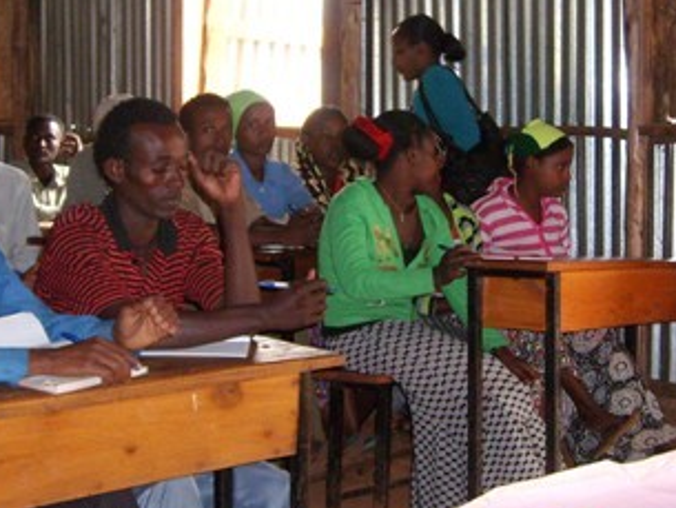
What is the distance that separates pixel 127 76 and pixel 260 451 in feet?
23.4

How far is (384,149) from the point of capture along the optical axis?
5237 millimetres

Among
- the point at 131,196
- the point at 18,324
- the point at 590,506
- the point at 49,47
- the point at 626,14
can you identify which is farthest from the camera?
the point at 49,47

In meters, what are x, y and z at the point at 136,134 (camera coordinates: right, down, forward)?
(-0.50, -0.29, 3.60)

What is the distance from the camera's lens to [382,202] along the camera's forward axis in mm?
5019

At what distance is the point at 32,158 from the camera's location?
801cm

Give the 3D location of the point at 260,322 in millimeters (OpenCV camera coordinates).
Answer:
(-188, 166, 3544)

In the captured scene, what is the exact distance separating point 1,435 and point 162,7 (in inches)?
284

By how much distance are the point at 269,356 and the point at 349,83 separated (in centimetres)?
535

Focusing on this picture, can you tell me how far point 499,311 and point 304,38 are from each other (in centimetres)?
536

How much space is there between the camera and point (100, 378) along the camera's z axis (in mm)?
2837

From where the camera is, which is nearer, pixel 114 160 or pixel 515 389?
pixel 114 160

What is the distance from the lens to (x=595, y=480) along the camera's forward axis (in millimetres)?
1518

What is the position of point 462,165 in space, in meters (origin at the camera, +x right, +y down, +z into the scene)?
(0.58, -0.42, 6.79)

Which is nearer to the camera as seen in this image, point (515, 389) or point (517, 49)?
point (515, 389)

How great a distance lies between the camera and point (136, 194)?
3.64 metres

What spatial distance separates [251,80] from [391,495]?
463 centimetres

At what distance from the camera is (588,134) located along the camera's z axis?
729cm

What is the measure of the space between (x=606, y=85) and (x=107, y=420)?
490 cm

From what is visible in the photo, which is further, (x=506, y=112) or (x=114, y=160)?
(x=506, y=112)

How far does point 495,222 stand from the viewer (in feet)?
18.5

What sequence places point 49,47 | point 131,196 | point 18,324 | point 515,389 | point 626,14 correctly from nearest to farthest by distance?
point 18,324, point 131,196, point 515,389, point 626,14, point 49,47

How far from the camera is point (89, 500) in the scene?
125 inches
